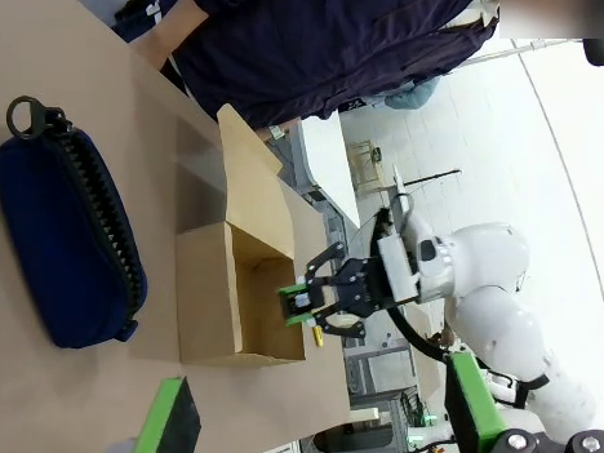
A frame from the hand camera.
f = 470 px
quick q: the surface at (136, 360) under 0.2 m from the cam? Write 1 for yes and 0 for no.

0

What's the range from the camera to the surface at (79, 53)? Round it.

0.53 m.

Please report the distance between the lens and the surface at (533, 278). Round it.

3.89 m.

